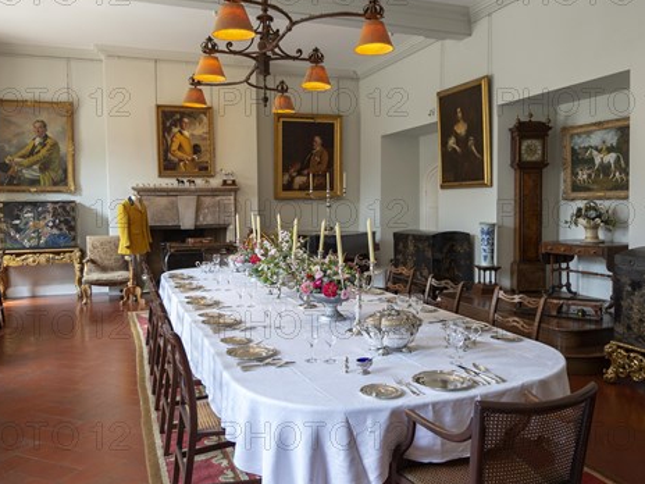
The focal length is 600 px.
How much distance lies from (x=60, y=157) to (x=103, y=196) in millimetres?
865

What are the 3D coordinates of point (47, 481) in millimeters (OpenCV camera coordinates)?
(-1442, 1263, 3237)

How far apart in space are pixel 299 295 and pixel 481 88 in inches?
163

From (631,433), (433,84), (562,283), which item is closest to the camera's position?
(631,433)

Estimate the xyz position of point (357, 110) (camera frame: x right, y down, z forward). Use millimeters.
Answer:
(658, -2416, 11148)

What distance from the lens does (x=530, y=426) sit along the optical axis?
1.86 m

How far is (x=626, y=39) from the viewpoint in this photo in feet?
17.1

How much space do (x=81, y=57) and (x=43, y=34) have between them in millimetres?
923

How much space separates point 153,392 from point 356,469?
301cm

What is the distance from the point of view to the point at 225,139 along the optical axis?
33.5 ft

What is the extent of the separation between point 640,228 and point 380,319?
3.45m

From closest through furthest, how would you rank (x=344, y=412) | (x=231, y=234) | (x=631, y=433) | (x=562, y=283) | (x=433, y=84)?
(x=344, y=412), (x=631, y=433), (x=562, y=283), (x=433, y=84), (x=231, y=234)

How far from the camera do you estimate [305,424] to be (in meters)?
2.05

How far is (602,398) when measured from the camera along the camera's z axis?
4.39 metres

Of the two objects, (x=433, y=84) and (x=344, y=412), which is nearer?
(x=344, y=412)

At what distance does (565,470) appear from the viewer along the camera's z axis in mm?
1993

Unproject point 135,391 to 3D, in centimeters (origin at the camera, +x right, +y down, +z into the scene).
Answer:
(-147, 118, 482)

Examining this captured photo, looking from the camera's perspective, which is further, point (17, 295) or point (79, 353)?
point (17, 295)

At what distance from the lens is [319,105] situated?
10.9m

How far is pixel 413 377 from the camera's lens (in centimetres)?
238

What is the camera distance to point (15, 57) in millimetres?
9579

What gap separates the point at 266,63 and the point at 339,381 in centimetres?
255

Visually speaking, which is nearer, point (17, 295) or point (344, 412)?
point (344, 412)
